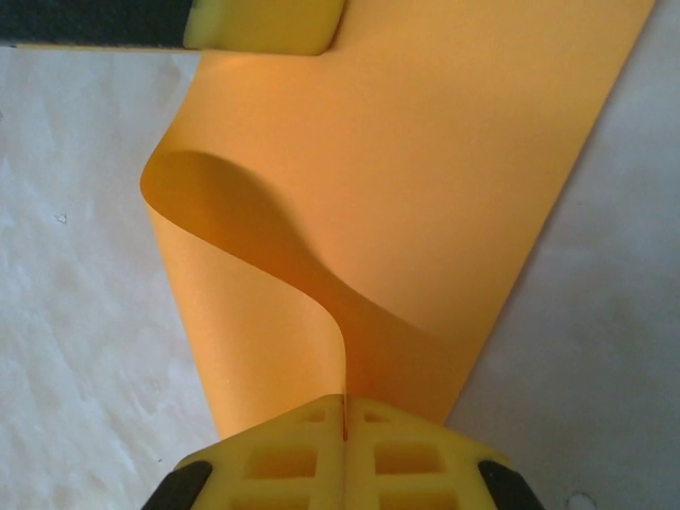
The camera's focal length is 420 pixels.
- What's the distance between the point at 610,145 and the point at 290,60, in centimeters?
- 6.9 centimeters
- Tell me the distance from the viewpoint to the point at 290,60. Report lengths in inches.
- 3.8 inches
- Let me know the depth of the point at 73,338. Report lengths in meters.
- 0.157 meters
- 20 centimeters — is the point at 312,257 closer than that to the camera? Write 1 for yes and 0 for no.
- 1
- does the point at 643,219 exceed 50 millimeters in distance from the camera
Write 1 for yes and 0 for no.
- 1
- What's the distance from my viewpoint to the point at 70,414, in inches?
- 6.4 inches
